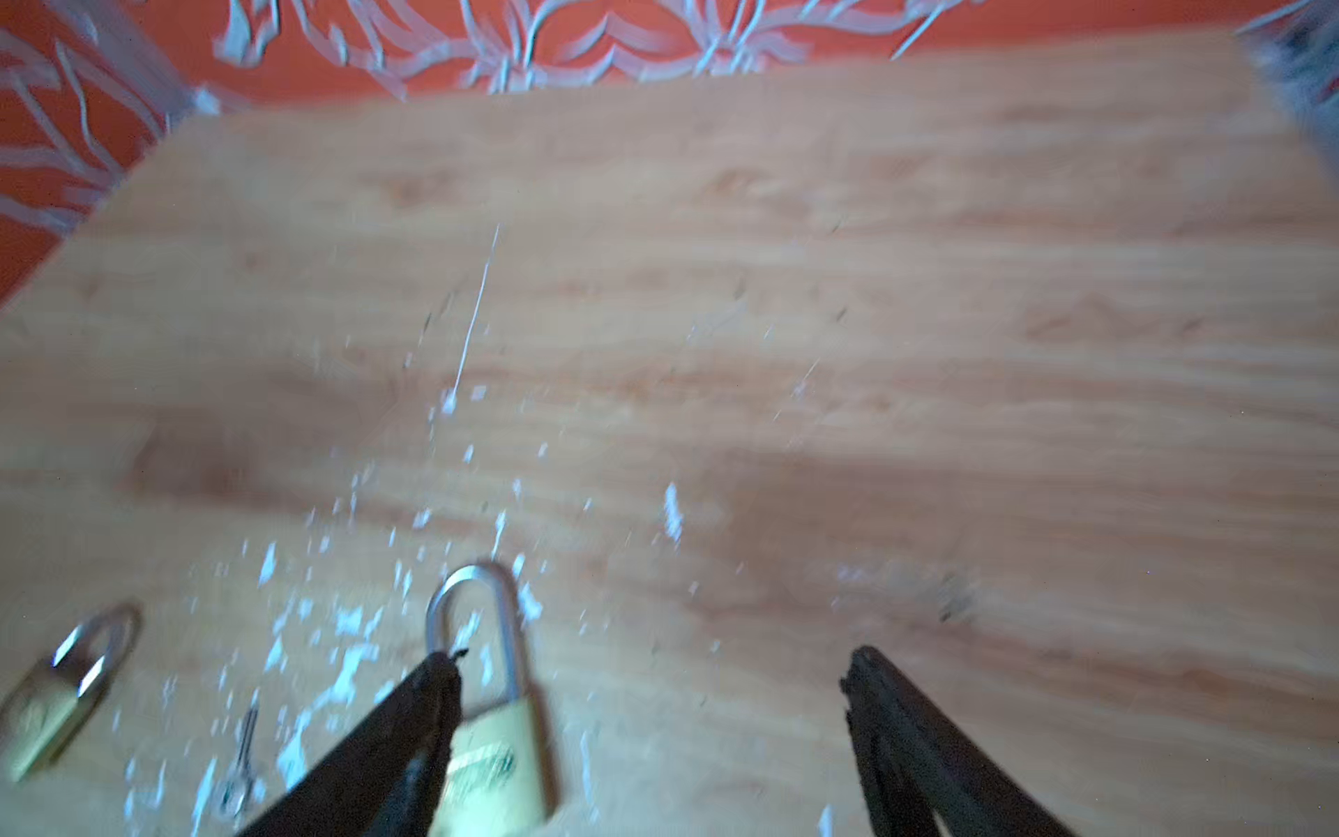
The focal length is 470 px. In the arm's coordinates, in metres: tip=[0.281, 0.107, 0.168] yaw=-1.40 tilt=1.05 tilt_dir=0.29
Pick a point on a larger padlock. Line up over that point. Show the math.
Larger padlock: at (492, 726)
Where the gripper would land: (713, 702)
Error right in the image ~ -0.110 m
Error up in the image ~ -0.008 m
Image right, in the arm's axes = (cos(yaw), sin(yaw)) = (cos(-1.40), sin(-1.40)) = (0.170, -0.985)
Image up, in the arm's axes = (-sin(yaw), cos(yaw)) = (0.985, 0.170)
Move = error right * image right + error up * image up = -0.110 * (0.170, -0.985) + (-0.008) * (0.985, 0.170) = (-0.027, 0.107) m
New position = tip + move = (0.281, 0.107) + (-0.027, 0.107) = (0.254, 0.214) m
Distance to move = sqrt((-0.027)**2 + 0.107**2) = 0.110 m
Lined up to begin with (within 0.02 m)? 0.110 >= 0.02, so no
